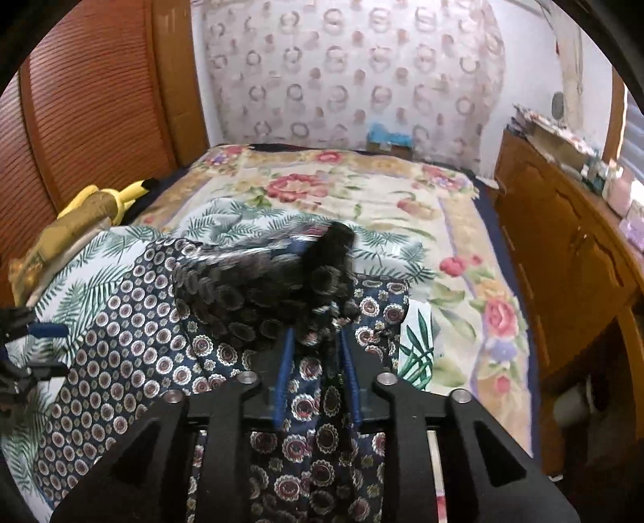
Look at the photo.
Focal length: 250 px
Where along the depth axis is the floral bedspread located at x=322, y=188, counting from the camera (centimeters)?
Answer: Its depth is about 91.9 centimeters.
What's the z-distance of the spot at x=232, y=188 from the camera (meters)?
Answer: About 0.965 meters from the camera.
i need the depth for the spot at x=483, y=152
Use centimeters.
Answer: Estimated at 136.9 centimeters.
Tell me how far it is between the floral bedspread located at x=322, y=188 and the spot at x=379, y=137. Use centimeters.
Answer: The distance is about 93.4 centimeters.
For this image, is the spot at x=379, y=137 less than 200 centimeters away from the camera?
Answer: yes
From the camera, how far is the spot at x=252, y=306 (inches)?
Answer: Estimated at 5.4 inches.
